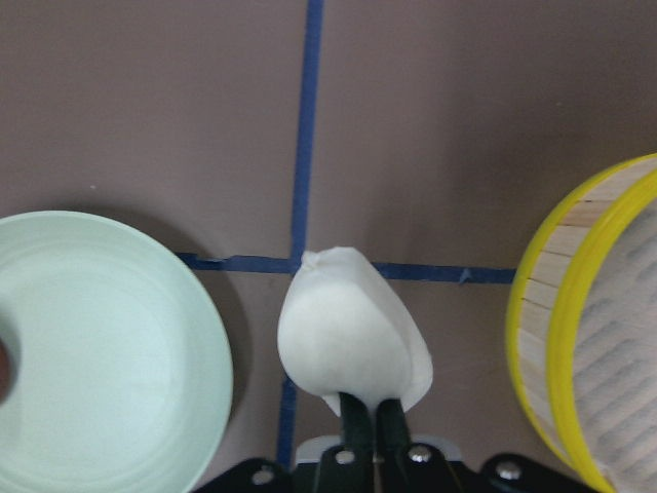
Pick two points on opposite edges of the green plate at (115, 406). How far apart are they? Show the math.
True span: about 14.0 cm
Opposite edges: (8, 352), (229, 352)
Apparent span = 229 - 8 = 221 px
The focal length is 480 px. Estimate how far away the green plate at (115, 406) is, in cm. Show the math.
Distance from the camera = focal length * true span / apparent span = 480 * 14.0 / 221 = 30.4 cm
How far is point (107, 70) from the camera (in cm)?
28.7
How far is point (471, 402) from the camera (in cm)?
31.0
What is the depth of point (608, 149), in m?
0.303
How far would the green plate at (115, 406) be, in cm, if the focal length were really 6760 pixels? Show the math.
Distance from the camera = focal length * true span / apparent span = 6760 * 14.0 / 221 = 428.2 cm
